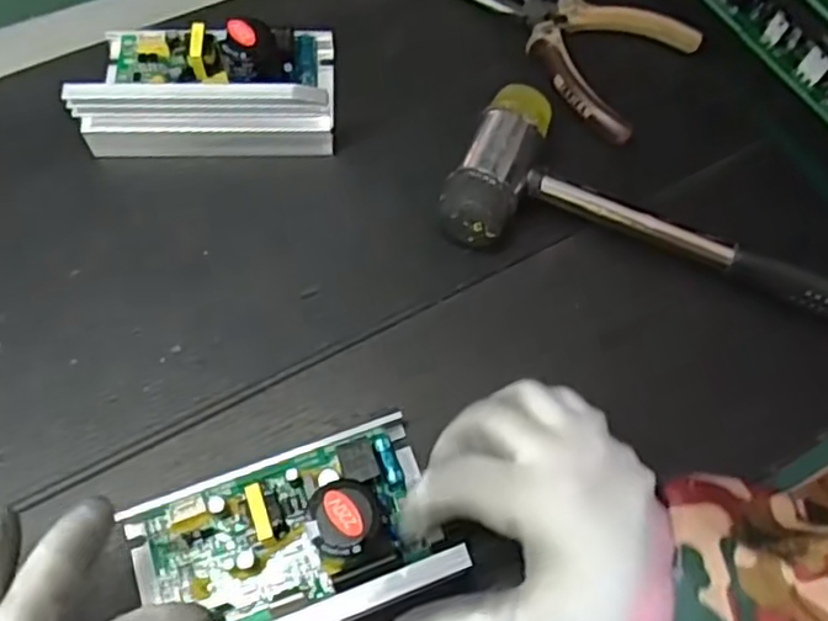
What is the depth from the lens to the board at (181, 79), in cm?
42.3
